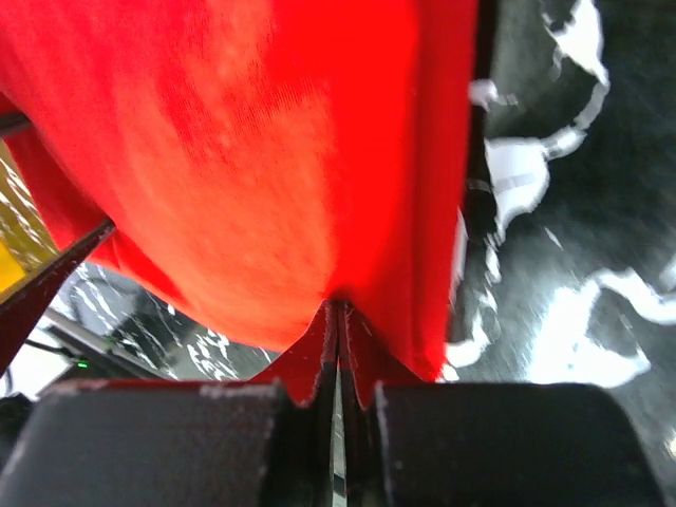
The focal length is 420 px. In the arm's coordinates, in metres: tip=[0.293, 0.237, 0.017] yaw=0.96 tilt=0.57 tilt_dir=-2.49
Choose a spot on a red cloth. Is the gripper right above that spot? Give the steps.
Red cloth: at (268, 147)
Going straight down, the gripper lands at: (337, 311)
Offset right in the picture: about -0.023 m
Offset up in the picture: about 0.059 m
Picture right, in the arm's axes = (cos(yaw), sin(yaw)) = (cos(0.96), sin(0.96)) = (0.574, 0.819)
Picture up, in the arm's axes = (-sin(yaw), cos(yaw)) = (-0.819, 0.574)
Move = offset right * picture right + offset up * picture up = -0.023 * (0.574, 0.819) + 0.059 * (-0.819, 0.574) = (-0.062, 0.015) m
Goal = tip + move = (0.293, 0.237) + (-0.062, 0.015) = (0.231, 0.252) m
Length of the move = sqrt((-0.062)^2 + 0.015^2) = 0.064 m
Lined up (within 0.02 m)? 0.064 >= 0.02, so no
